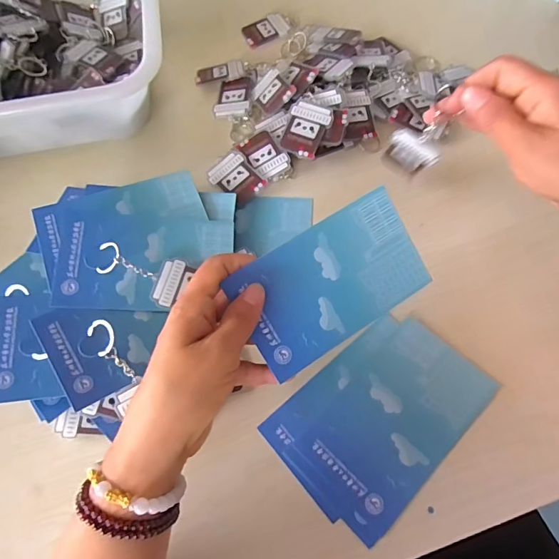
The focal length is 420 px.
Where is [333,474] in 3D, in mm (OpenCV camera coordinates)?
(37, 133, 285)

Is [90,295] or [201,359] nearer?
[201,359]

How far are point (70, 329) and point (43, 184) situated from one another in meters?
0.192

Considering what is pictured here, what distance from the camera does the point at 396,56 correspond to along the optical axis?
44.6cm

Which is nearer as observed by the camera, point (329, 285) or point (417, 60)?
point (329, 285)

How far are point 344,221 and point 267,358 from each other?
10.7 centimetres

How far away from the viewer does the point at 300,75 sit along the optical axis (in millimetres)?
411

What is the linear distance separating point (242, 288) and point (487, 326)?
205 mm

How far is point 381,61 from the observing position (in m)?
0.421

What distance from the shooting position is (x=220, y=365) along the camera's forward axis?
0.757ft

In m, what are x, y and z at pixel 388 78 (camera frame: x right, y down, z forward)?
(0.111, -0.205, 0.426)

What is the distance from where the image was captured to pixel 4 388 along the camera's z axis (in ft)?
0.944

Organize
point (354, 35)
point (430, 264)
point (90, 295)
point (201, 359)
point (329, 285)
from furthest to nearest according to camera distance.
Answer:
point (354, 35) > point (430, 264) > point (90, 295) > point (329, 285) > point (201, 359)

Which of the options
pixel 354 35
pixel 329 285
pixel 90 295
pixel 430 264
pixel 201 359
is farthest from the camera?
pixel 354 35

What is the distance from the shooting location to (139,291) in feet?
1.070

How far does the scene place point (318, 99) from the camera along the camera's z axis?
1.297 ft

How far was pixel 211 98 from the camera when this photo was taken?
45.3 centimetres

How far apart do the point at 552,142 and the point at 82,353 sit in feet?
1.092

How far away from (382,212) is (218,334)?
5.66 inches

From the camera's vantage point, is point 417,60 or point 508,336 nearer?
point 508,336

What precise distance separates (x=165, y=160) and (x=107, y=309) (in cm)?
20.4

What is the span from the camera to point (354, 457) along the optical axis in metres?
0.289

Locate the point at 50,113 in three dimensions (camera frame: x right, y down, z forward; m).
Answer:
(-0.200, -0.146, 0.366)
